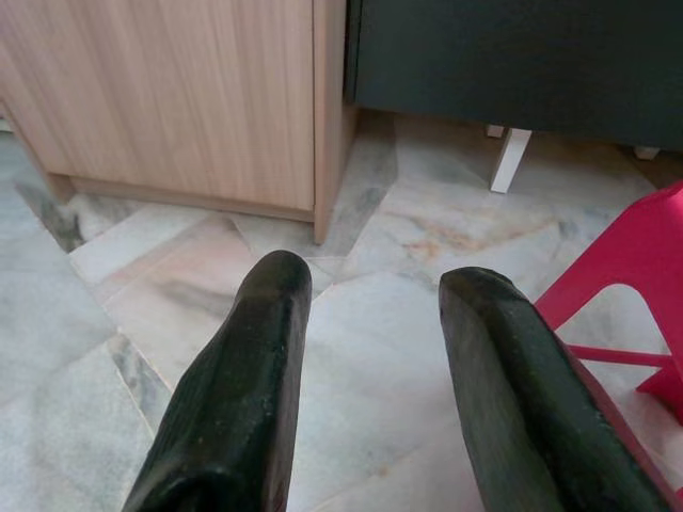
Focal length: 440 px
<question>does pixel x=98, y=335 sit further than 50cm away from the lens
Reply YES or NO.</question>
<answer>YES</answer>
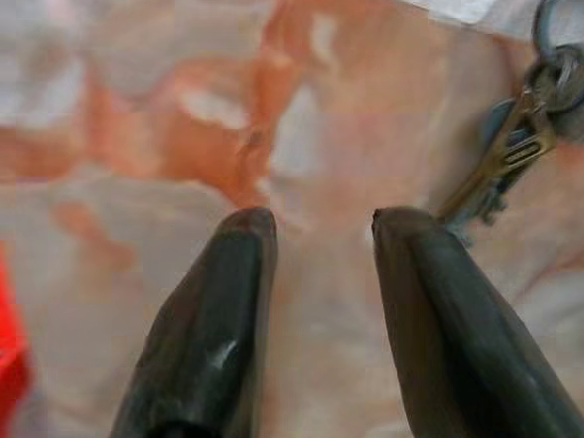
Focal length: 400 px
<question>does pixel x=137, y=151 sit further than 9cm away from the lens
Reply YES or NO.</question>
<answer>YES</answer>
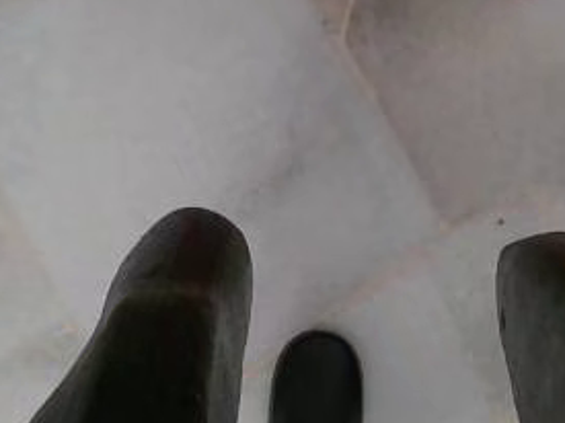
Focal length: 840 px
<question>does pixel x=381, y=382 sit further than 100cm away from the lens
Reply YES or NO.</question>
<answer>NO</answer>
